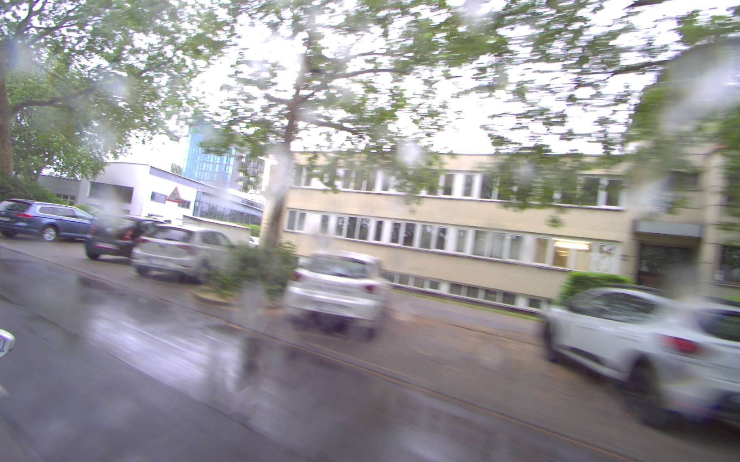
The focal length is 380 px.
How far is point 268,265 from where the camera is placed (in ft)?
31.8

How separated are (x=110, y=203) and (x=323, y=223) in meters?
50.4

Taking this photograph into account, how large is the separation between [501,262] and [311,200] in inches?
477

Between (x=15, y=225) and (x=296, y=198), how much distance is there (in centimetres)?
1371

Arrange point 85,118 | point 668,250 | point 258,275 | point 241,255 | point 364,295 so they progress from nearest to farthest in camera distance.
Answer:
point 364,295 → point 258,275 → point 241,255 → point 668,250 → point 85,118

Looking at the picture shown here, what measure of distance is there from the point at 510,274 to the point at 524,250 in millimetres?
1235

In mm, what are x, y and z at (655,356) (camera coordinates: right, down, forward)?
(3368, 1316, 4520)

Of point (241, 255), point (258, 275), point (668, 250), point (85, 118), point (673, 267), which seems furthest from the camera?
point (85, 118)

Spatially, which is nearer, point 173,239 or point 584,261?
point 173,239

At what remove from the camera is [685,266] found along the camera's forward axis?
16.0 metres

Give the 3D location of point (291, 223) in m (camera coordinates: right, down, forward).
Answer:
(-5.31, -1.15, 25.28)

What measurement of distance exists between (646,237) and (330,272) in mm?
15233

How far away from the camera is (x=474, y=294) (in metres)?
19.1

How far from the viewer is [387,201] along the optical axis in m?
21.6

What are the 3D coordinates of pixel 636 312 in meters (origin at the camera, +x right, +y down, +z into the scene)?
(3.65, 0.94, 5.24)

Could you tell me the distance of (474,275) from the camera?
18.9m

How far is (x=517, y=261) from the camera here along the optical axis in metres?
18.2

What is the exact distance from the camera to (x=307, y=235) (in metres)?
24.0

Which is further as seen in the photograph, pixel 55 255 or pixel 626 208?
pixel 626 208

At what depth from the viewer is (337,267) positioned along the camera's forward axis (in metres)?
6.70

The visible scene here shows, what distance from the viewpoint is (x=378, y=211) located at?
21761 millimetres

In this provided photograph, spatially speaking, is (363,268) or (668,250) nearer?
(363,268)

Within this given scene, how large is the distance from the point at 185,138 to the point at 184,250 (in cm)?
621
